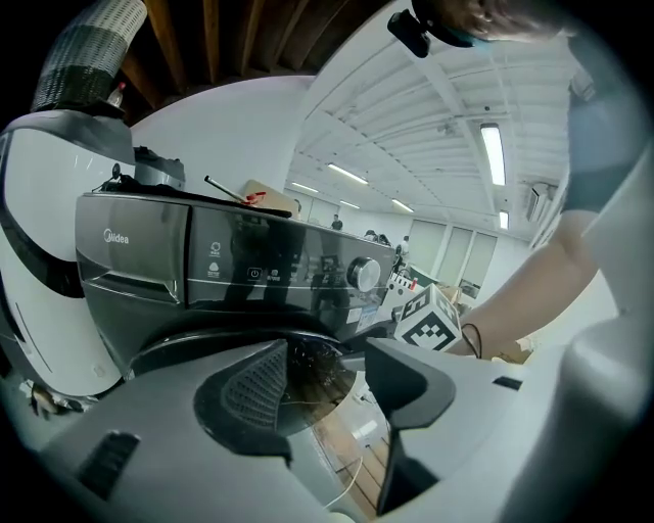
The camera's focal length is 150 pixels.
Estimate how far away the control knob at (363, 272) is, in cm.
28.7
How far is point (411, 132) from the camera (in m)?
1.75
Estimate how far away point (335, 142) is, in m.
2.71
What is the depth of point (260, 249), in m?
0.19
